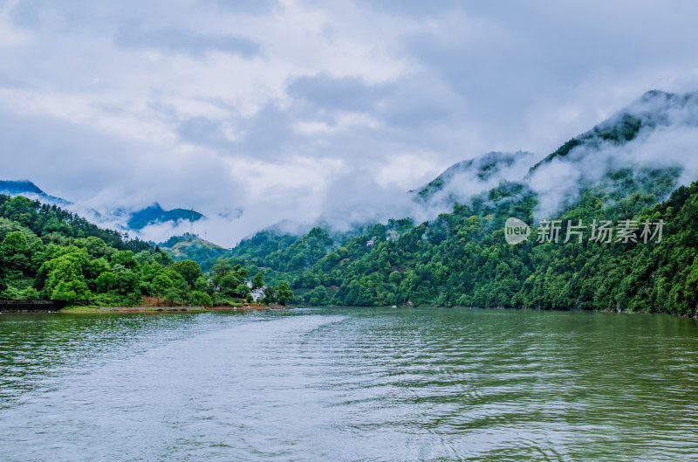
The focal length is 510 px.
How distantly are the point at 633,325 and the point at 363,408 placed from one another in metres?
60.0

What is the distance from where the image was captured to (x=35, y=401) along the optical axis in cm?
2217

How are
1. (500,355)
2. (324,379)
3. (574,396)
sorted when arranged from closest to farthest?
(574,396)
(324,379)
(500,355)

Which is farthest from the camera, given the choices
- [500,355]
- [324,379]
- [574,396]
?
[500,355]

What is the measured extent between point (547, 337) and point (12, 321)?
72.1 m

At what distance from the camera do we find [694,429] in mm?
16750

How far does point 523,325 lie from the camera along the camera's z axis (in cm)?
7400

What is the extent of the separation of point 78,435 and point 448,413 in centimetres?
1316

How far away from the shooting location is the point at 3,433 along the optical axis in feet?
57.0

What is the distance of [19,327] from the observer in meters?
62.8

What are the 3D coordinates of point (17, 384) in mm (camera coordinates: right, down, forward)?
(-16652, 7723, 25547)

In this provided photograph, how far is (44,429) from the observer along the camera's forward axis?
17.9 m

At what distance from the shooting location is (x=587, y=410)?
773 inches

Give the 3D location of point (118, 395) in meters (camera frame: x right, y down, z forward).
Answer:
(-10.81, 7.68, 23.80)

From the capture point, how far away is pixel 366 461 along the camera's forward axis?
1425cm

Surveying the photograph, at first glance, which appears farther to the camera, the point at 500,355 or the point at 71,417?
the point at 500,355

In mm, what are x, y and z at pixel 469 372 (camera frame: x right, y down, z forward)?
(6869, 8035, 28875)

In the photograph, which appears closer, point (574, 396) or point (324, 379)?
point (574, 396)

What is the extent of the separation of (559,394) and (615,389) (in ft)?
10.2

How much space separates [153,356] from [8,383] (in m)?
12.9

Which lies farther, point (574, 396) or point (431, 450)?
point (574, 396)

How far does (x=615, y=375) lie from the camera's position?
27156 millimetres

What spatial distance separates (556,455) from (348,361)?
21.3 metres
